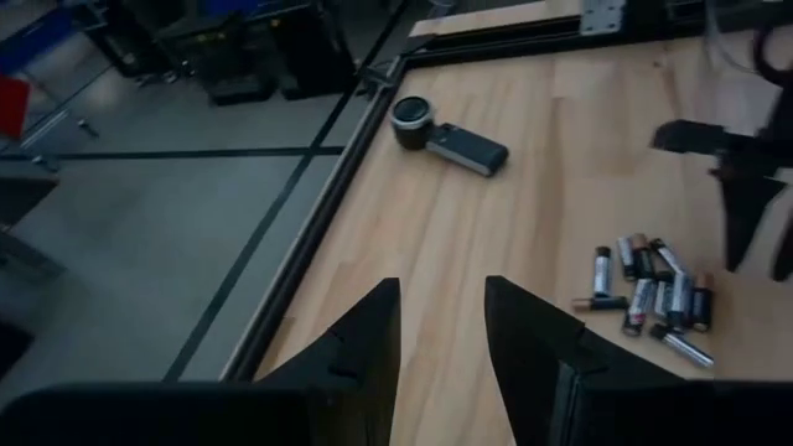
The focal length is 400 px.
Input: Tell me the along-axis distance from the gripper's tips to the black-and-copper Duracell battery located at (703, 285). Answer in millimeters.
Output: 198
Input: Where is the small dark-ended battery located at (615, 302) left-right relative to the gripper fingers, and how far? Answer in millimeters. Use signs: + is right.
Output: 171
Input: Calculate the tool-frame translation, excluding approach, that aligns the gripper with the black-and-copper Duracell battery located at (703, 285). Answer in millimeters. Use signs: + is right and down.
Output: (242, 104)
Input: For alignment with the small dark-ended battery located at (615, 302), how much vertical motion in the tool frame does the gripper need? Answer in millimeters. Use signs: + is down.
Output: 120
